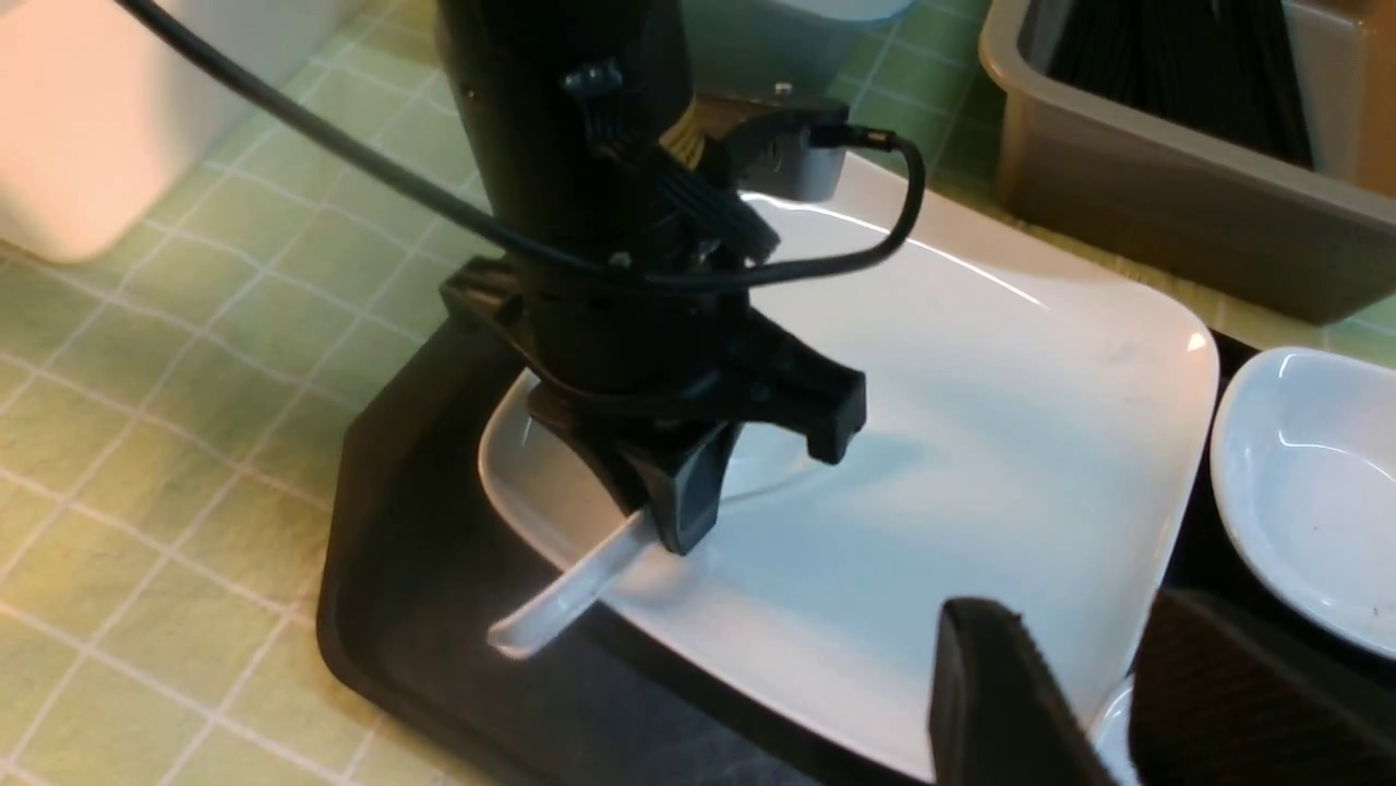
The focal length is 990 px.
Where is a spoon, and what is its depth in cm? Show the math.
Pixel: (562, 606)
Edge pixels: (499, 651), (654, 527)
Span in pixels = √((654 - 499)² + (651 - 527)²) = 198 px
True span ≈ 6.4 cm
Distance from the camera = focal length · true span / span in pixels = 990 · 6.4 / 198 = 32.0 cm
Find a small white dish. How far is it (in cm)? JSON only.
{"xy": [1299, 469], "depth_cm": 40.6}
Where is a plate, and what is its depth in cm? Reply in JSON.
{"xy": [982, 457], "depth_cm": 40.0}
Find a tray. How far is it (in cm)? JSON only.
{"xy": [413, 568], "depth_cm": 36.0}
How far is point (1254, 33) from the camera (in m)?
0.540
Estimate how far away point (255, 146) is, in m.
0.465
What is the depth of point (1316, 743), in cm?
8.2
